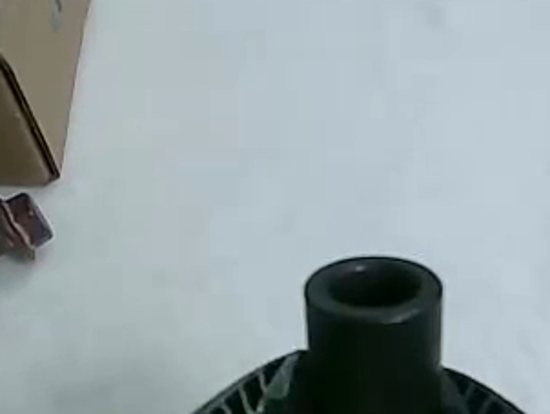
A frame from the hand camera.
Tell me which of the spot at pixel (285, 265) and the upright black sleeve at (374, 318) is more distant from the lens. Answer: The spot at pixel (285, 265).
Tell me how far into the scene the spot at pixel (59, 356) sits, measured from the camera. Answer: 23.0 cm.
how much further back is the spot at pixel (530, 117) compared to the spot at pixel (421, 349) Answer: 15.0 cm.
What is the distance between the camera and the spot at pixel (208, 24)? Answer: 29.8 cm.
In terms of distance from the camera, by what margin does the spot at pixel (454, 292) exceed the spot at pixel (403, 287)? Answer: 10.3 cm.
